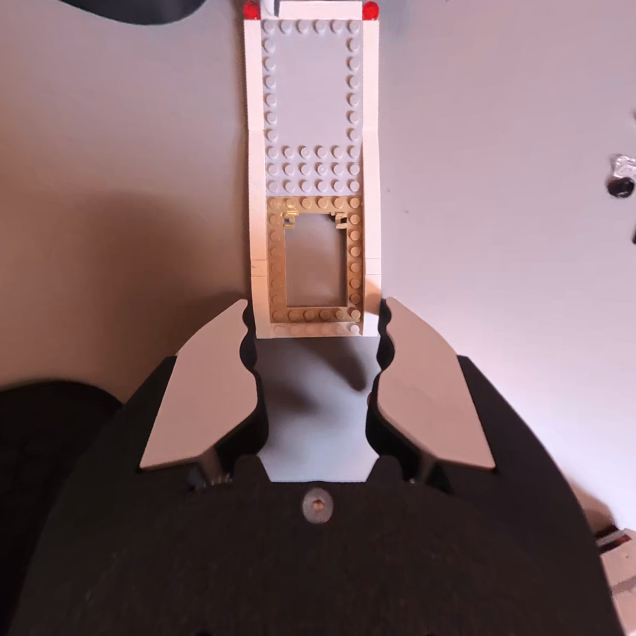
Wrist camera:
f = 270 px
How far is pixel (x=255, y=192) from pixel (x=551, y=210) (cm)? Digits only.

15.7

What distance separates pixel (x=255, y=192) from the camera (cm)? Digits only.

13.5

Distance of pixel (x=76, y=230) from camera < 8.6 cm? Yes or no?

no

